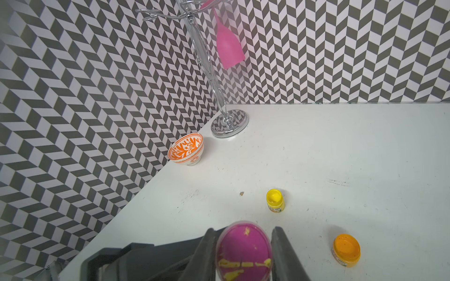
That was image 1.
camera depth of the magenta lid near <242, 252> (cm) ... 9.8
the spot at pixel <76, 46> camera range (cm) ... 37.2
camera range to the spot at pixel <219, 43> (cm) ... 51.6
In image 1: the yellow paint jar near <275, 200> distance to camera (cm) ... 30.2
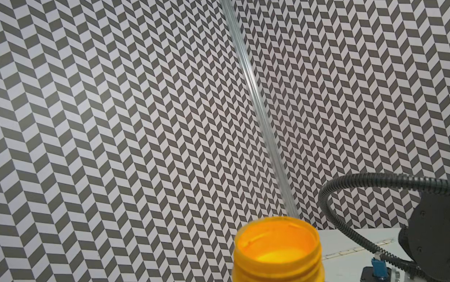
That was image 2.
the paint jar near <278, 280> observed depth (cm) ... 7.0
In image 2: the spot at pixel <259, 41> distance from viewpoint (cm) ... 85.4
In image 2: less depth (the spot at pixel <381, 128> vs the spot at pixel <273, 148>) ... spot at pixel <381, 128>
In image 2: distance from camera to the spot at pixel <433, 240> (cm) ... 15.7
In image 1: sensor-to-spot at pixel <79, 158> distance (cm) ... 39.4
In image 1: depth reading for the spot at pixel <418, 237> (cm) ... 22.3
